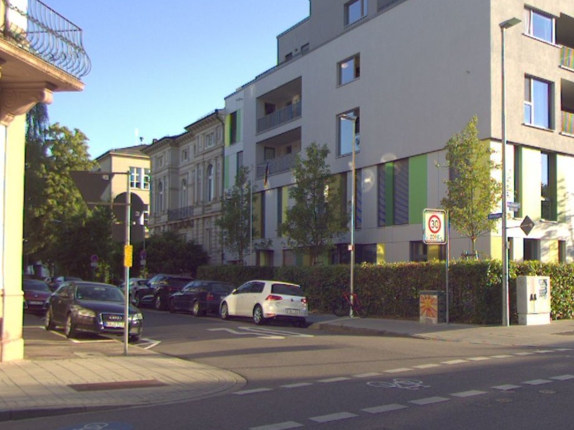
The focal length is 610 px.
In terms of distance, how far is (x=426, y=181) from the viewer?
26.9 meters

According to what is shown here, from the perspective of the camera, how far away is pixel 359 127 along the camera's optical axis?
3103 centimetres

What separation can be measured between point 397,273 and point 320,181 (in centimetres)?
827

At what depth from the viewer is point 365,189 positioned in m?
30.6

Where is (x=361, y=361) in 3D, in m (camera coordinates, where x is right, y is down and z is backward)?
(1.24, 2.34, -10.00)

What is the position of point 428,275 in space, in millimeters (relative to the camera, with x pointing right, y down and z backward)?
(4694, 1929, -19886)

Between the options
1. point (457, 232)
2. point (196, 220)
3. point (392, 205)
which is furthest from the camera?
point (196, 220)

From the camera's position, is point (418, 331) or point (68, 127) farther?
point (68, 127)

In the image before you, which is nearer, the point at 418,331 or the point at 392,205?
the point at 418,331

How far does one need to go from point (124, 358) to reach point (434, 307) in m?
10.5

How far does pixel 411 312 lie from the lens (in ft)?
65.6

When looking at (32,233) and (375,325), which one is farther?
(32,233)

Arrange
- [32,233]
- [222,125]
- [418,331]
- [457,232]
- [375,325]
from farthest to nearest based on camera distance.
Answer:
[32,233] → [222,125] → [457,232] → [375,325] → [418,331]

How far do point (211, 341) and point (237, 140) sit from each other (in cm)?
3052

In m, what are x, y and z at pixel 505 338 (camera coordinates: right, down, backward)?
(4.97, 2.70, -13.38)

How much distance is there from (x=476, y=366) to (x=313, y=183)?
20.0 meters

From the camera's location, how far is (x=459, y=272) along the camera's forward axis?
18.1 m

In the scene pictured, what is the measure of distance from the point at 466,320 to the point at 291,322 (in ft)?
17.8

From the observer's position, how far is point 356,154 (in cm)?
3114

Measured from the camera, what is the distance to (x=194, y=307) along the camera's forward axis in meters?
23.8

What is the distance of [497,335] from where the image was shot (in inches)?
563

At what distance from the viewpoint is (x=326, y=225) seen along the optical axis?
2829 centimetres

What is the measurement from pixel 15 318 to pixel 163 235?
34.0 m
